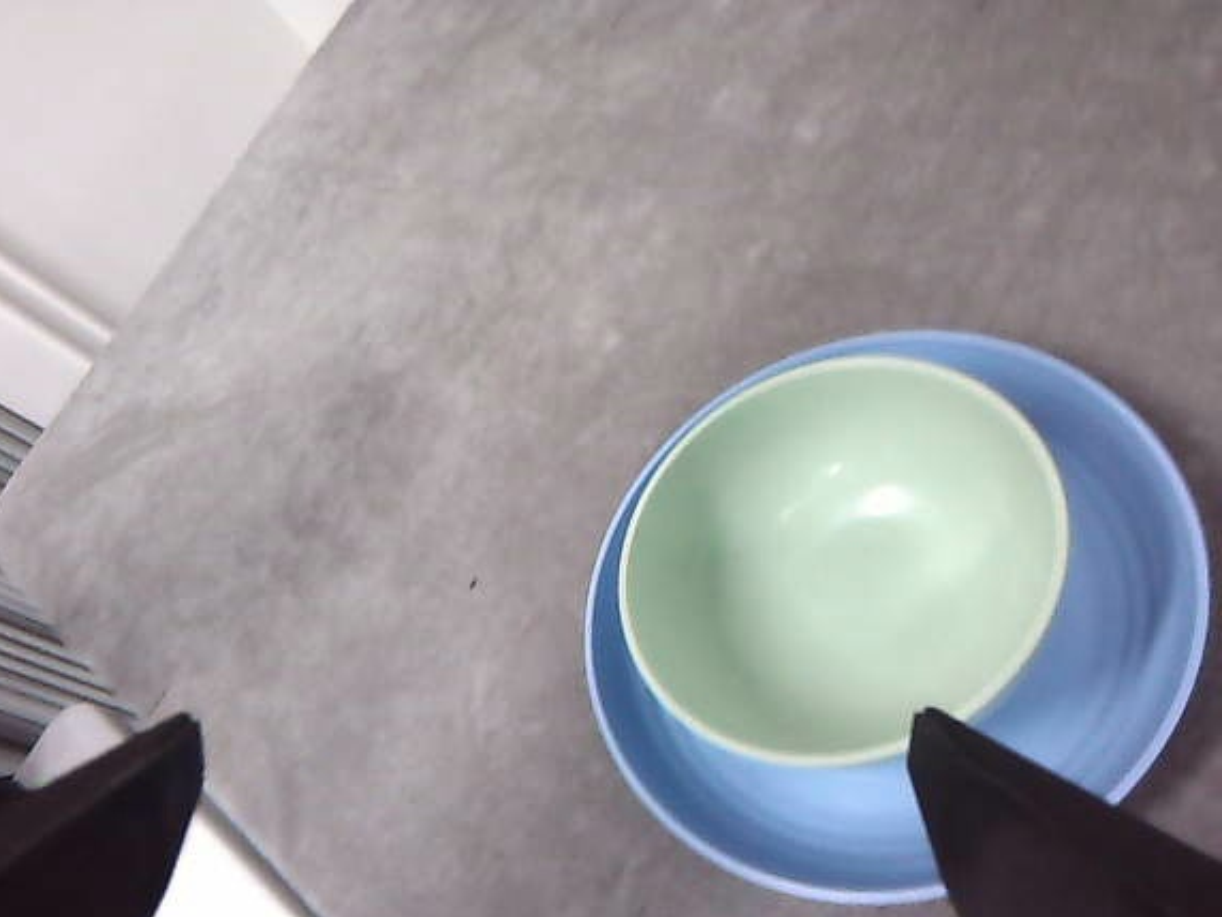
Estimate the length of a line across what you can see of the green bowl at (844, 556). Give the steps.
Real size ≈ 13.5 cm
Edge pixels: (637, 664), (1049, 458)
Apparent size = √((1049 − 637)² + (664 − 458)²) = 461 px
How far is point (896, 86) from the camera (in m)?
0.442
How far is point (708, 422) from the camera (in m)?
0.340
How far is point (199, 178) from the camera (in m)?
1.333
